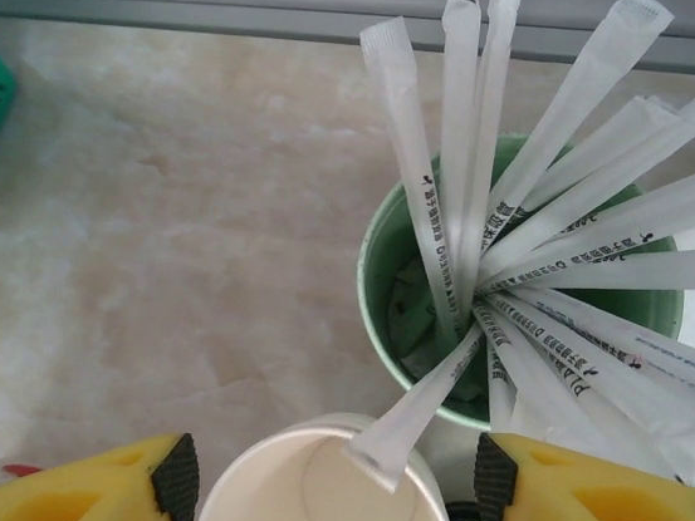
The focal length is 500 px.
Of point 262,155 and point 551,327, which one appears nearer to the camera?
point 551,327

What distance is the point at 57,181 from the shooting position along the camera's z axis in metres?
0.38

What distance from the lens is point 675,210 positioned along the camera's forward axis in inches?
5.78

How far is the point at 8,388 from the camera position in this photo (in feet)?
1.16

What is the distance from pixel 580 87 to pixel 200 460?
30.4 centimetres

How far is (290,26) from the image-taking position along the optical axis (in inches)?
15.17

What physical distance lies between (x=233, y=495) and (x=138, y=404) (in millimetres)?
193

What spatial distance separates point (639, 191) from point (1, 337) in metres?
0.42

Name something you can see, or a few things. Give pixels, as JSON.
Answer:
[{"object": "pale green holder", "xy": [391, 266]}]

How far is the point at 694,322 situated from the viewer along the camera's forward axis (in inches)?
10.99

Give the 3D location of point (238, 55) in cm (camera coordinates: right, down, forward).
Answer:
(-8.5, -15.9, 38.3)

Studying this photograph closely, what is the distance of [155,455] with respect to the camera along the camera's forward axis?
0.08m

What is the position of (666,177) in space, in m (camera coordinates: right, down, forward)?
(0.203, -0.053, 0.319)

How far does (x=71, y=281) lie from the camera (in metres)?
0.36

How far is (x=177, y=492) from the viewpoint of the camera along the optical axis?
0.08 meters

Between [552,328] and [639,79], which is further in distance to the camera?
[639,79]

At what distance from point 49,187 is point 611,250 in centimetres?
39.3
